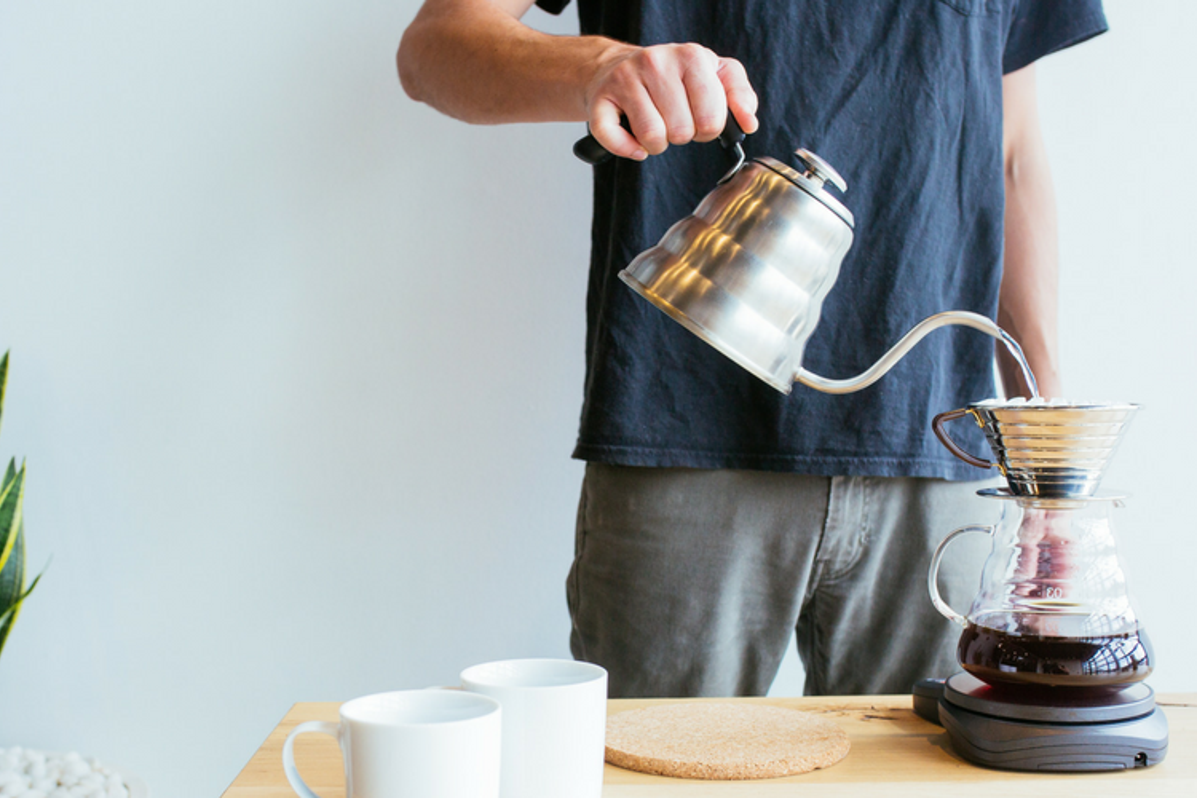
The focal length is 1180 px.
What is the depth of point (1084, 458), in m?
0.71
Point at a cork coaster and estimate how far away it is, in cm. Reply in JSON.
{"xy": [723, 742], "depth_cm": 75.2}
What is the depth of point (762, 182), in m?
0.71
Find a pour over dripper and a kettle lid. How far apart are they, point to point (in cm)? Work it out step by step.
Pour over dripper: pixel (1044, 442), depth ≈ 71.3 cm
Kettle lid: pixel (813, 181), depth ≈ 71.2 cm
Offset in the image plane ≈ 21.0 cm
Depth offset = 71.3 - 71.2 = 0.1 cm
Total distance = sqrt(offset in the image plane^2 + depth offset^2) = sqrt(21.0^2 + 0.1^2) = 21.0 cm
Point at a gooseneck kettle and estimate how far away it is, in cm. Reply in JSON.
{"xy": [768, 267], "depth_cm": 69.6}
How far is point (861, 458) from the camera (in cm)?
104.9
